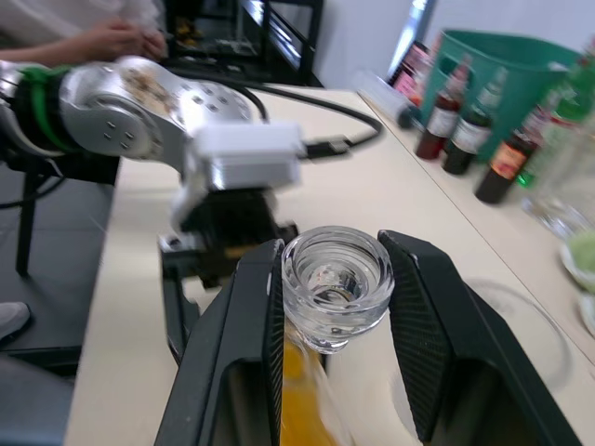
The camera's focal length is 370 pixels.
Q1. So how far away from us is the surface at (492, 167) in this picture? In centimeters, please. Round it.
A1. 45 cm

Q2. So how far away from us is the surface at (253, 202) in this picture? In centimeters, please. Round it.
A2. 18 cm

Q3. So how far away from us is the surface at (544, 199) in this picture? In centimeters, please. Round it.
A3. 45 cm

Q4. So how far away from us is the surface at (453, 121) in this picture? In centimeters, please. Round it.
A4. 49 cm

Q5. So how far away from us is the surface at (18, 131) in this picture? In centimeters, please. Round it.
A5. 24 cm

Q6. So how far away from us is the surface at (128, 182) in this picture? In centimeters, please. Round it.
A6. 38 cm

